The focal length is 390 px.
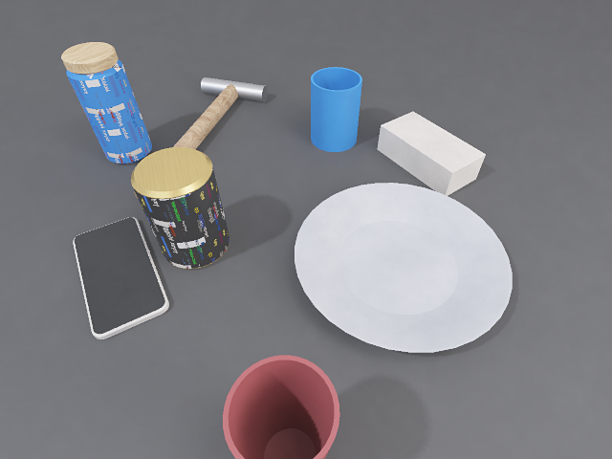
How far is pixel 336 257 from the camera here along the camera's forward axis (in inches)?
16.58

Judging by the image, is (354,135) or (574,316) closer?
(574,316)

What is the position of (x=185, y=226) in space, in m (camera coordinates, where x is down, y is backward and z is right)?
(-0.003, -0.369, -0.114)

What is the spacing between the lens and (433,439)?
0.992 ft

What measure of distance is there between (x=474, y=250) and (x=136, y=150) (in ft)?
1.47

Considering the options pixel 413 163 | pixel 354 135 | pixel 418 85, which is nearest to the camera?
pixel 413 163

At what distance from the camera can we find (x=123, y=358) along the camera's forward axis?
354mm

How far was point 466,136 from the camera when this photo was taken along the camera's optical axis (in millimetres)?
584

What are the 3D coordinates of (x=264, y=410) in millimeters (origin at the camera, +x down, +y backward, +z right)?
(126, -270, -29)

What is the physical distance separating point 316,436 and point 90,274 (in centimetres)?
28.1

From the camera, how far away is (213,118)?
58.9 cm

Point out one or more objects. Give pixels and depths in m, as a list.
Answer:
- plate (403,267): 0.412 m
- box (429,153): 0.486 m
- mug (335,108): 0.509 m
- phone (119,277): 0.404 m

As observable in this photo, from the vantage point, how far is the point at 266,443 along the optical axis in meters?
0.30

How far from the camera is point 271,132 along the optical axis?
0.60 metres

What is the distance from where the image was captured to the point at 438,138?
50.9 centimetres

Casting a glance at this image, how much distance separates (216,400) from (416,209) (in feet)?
0.98

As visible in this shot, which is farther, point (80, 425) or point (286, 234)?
point (286, 234)

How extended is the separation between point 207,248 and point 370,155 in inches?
10.88
